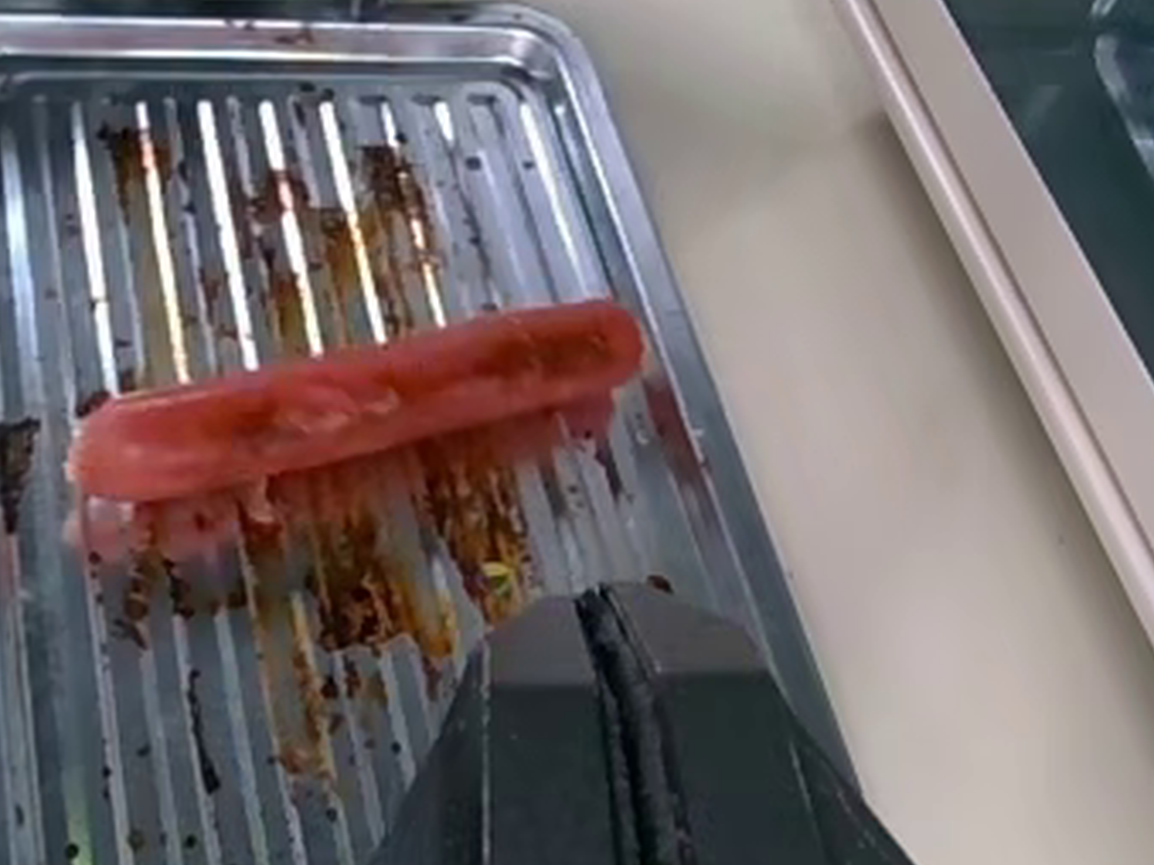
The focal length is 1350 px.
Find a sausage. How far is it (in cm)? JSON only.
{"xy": [229, 434], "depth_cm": 23.0}
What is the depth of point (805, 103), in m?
0.358
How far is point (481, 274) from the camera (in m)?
0.294
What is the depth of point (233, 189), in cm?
29.0
